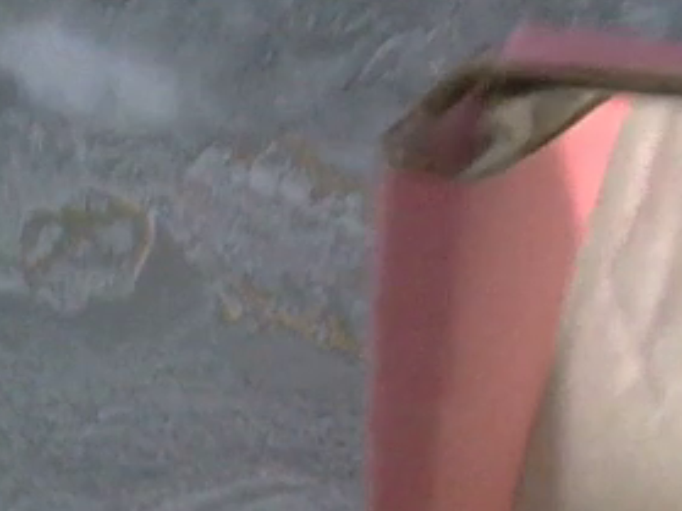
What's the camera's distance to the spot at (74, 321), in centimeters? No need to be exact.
The depth is 15 centimeters.
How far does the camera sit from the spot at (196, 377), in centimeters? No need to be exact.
Looks like 14 centimeters.
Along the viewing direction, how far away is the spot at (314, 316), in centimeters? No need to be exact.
It's about 14 centimeters away.
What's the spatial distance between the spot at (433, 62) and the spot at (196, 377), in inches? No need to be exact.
It's about 2 inches.
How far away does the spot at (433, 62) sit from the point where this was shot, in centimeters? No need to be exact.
Close to 13 centimeters.
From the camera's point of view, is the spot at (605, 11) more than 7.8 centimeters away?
Yep.
